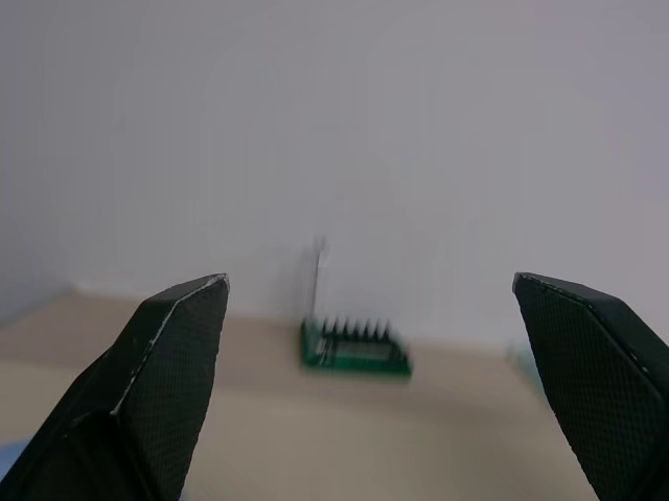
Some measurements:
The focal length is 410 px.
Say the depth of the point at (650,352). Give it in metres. Around 0.063 metres.
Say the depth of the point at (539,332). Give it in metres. Around 0.090 metres.
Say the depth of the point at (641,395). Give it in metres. Around 0.060 metres.
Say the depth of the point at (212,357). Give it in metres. Around 0.091 metres.
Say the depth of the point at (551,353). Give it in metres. Around 0.085 metres.
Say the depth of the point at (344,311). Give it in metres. Around 0.626 metres.
